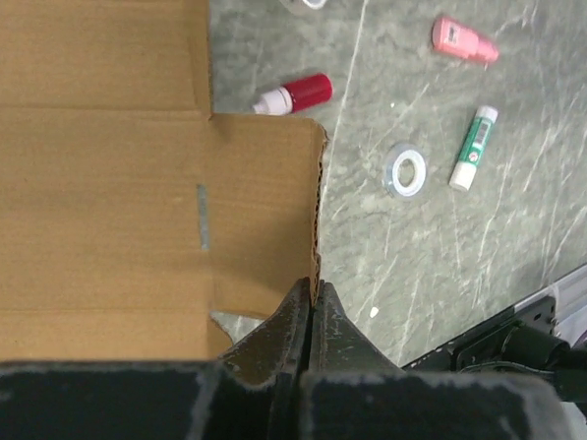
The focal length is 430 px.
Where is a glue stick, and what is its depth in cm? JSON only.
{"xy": [472, 150], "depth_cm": 40.0}
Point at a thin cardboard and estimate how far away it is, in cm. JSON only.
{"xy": [76, 140], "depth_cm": 22.2}
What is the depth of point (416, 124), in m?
0.376
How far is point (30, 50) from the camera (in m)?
0.206
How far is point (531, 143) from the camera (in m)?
0.483
